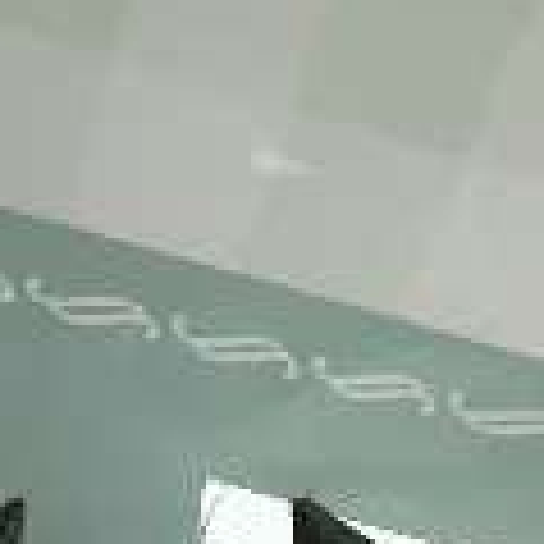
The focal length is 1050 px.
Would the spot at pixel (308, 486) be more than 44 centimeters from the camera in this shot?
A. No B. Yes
A
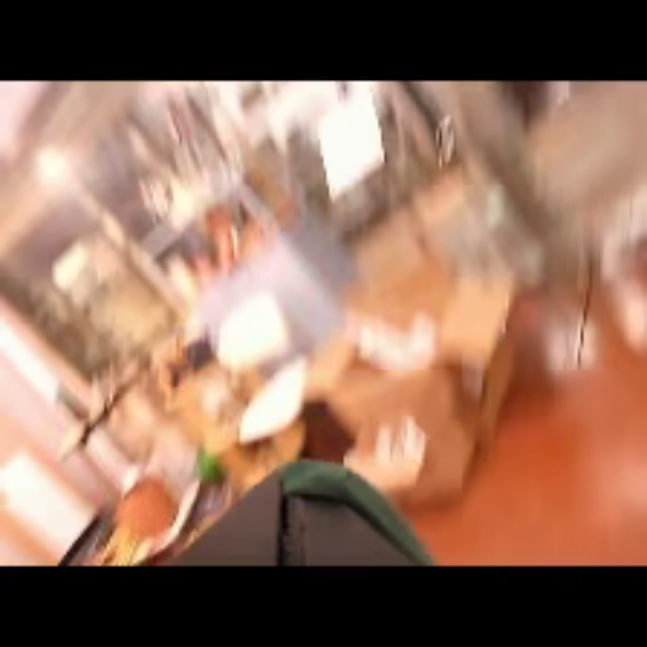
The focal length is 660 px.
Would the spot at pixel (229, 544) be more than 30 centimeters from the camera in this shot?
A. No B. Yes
A
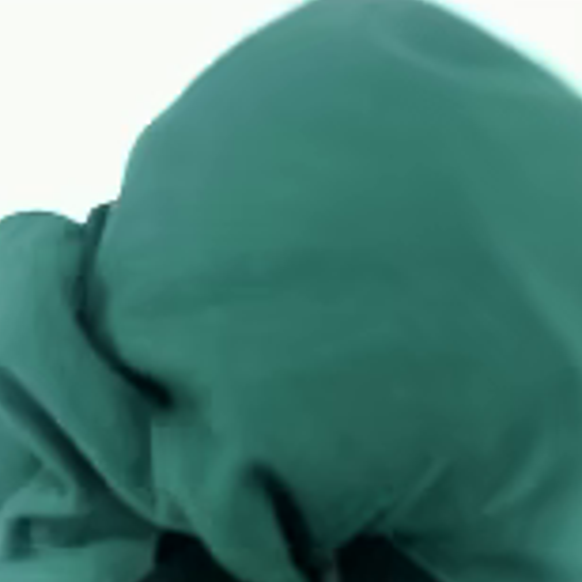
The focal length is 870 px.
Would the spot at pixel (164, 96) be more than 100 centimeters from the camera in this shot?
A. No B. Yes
A
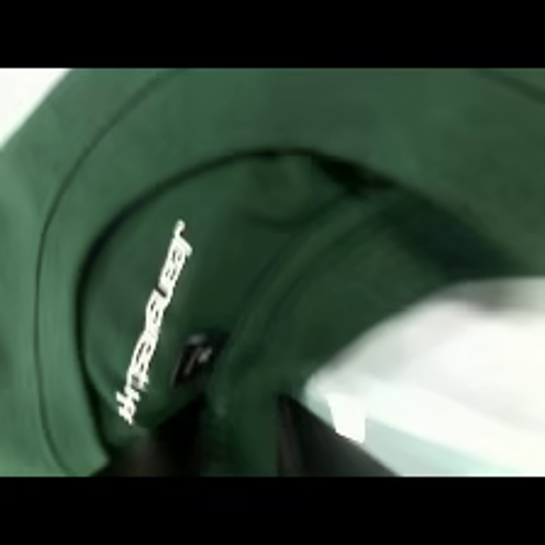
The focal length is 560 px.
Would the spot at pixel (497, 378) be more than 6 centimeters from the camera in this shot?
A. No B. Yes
B
